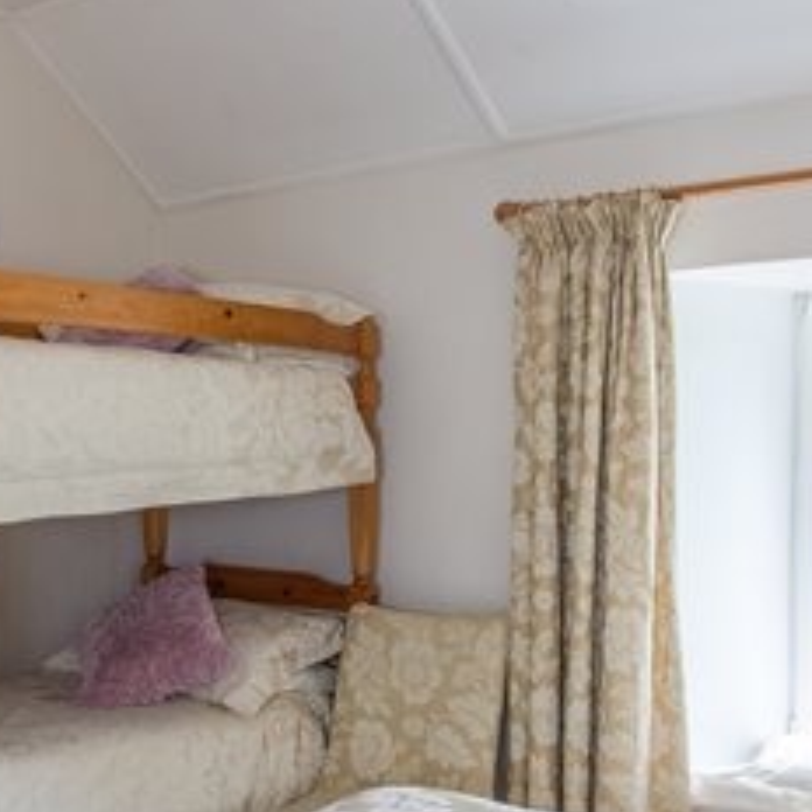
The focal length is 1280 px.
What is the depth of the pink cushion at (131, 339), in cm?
298.1
